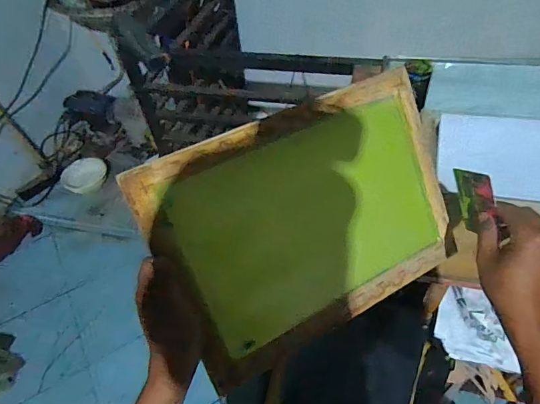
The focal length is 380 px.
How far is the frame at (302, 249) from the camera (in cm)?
44.2
